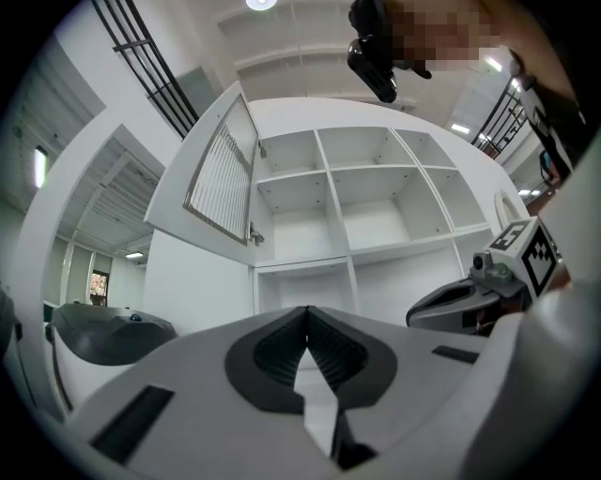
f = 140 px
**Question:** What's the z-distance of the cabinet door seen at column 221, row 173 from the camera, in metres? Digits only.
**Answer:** 0.283

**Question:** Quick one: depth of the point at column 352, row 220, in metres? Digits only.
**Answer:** 0.667

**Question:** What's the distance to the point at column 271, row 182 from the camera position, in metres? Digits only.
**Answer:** 0.505

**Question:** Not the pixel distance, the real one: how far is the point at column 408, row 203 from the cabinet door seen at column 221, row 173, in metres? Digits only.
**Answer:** 0.749

